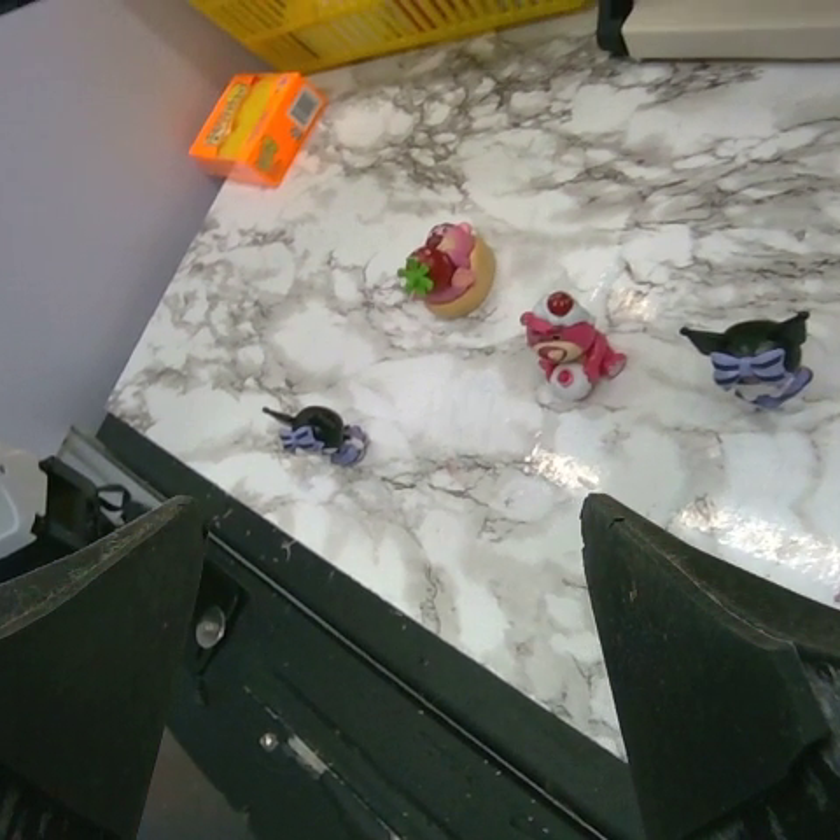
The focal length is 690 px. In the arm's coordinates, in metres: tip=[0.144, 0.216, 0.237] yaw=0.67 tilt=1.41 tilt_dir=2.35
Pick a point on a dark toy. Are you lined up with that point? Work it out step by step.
Dark toy: pixel (317, 429)
Spot straight below the gripper: (693, 661)
Offset right in the image ≈ -0.190 m
Offset up in the image ≈ 0.156 m
Image right, in the arm's axes = (cos(yaw), sin(yaw)) = (cos(0.67), sin(0.67)) = (0.784, 0.621)
Image up, in the arm's axes = (-sin(yaw), cos(yaw)) = (-0.621, 0.784)
Move = offset right × image right + offset up × image up = -0.190 × (0.784, 0.621) + 0.156 × (-0.621, 0.784) = (-0.246, 0.004) m
Target = tip + move = (0.144, 0.216) + (-0.246, 0.004) = (-0.102, 0.220) m
Distance to move = √((-0.246)² + 0.004²) = 0.246 m
Lined up (within 0.02 m)? 0.246 ≥ 0.02, so no
